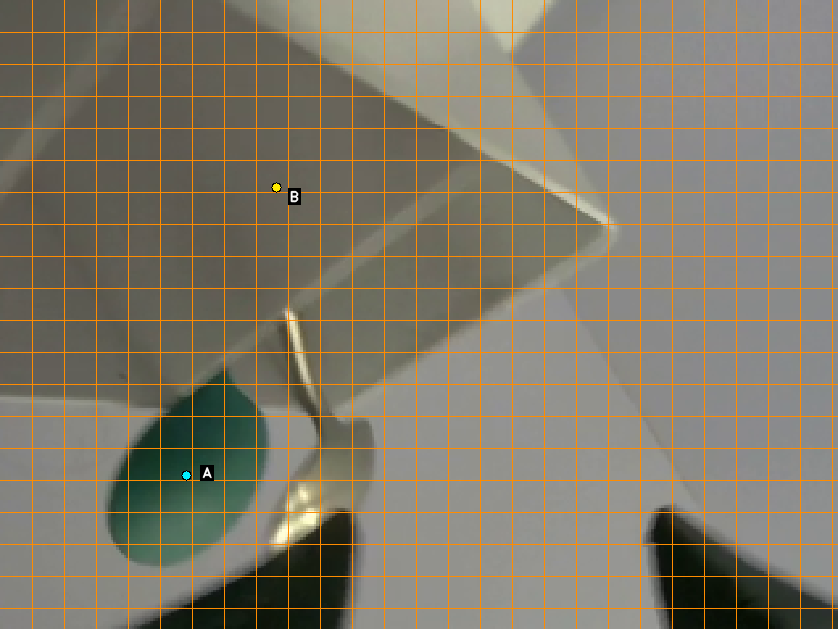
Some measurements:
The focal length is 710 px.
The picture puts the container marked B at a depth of 0.129 metres.
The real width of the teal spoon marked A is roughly 0.043 metres.
